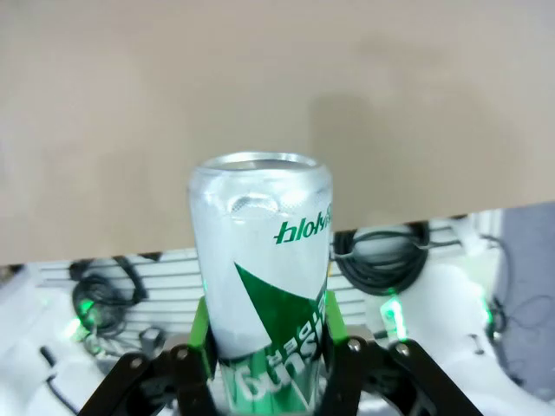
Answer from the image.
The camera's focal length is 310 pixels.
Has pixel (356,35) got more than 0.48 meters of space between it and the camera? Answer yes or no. no
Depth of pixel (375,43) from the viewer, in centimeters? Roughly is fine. Close to 24 centimeters.
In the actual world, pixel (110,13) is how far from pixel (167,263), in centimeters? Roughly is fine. approx 43 centimeters
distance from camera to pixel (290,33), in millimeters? About 246 millimeters from the camera.
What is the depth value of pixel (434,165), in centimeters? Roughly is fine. Roughly 28 centimeters from the viewpoint.
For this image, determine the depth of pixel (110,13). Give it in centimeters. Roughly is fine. Depth: 25 centimeters.
